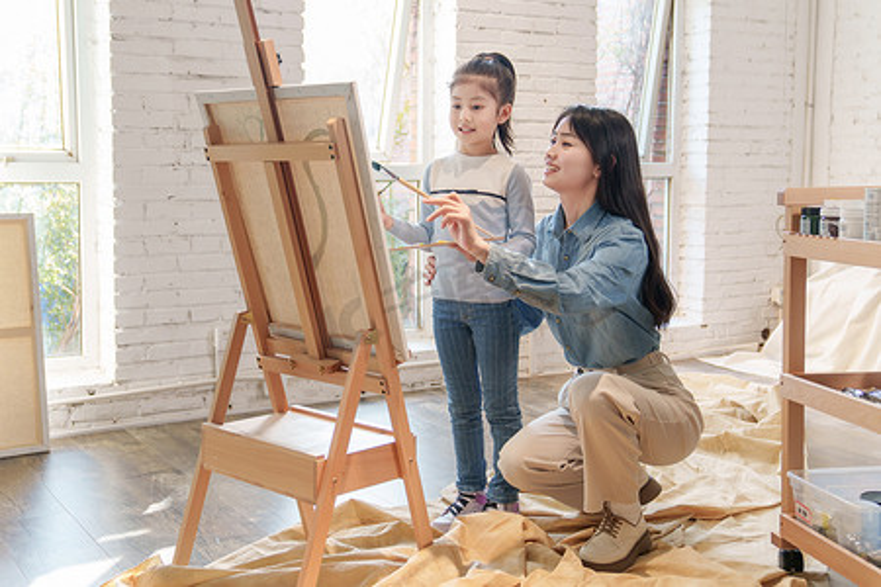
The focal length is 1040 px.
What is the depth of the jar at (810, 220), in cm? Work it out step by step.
Edge pixels: (810, 206), (810, 235)
Physical size ≈ 6.9 cm
Size in pixels = 235 - 206 = 29 px
Distance = focal length × physical size / size in pixels = 1040 × 6.9 / 29 = 247.4 cm
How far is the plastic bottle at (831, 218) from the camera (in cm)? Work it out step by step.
Edge pixels: (831, 200), (829, 237)
Physical size ≈ 8.7 cm
Size in pixels = √((831 - 829)² + (237 - 200)²) = 37 px
Distance = focal length × physical size / size in pixels = 1040 × 8.7 / 37 = 244.5 cm
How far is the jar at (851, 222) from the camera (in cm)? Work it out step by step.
Edge pixels: (852, 199), (851, 239)
Physical size ≈ 8.8 cm
Size in pixels = √((852 - 851)² + (239 - 199)²) = 40 px
Distance = focal length × physical size / size in pixels = 1040 × 8.8 / 40 = 228.8 cm
